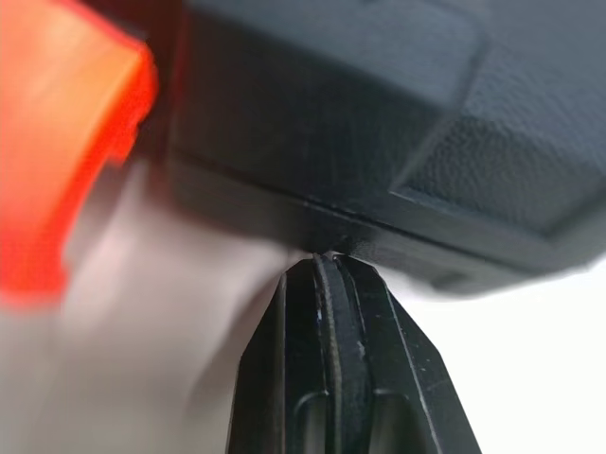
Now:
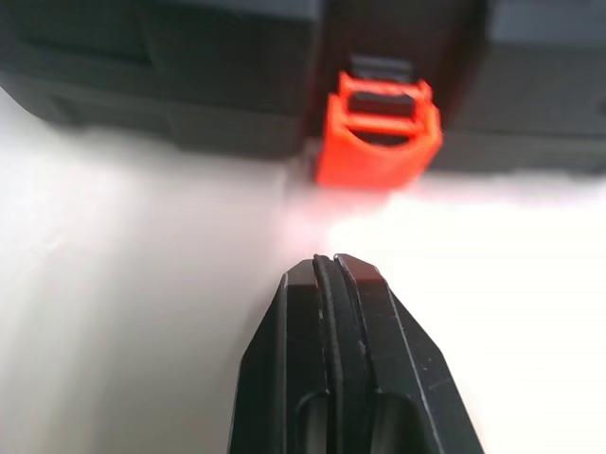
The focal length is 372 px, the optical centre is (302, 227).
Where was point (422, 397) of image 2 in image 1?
on the gripper
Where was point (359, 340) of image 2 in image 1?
on the gripper
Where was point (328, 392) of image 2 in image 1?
on the gripper
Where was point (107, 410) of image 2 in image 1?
out of view
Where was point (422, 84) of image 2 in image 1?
moved
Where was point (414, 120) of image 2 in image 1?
moved
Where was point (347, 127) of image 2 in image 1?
moved
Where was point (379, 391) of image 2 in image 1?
on the gripper
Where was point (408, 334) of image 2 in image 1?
on the gripper
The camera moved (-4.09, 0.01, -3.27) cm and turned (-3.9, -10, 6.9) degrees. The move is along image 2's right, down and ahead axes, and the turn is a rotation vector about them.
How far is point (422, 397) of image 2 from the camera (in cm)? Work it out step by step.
Match in image 1: it moves with the camera, so can't triangulate
Depth ≈ 5.5 cm
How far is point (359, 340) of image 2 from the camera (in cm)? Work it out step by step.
Match in image 1: it moves with the camera, so can't triangulate
Depth ≈ 6.1 cm
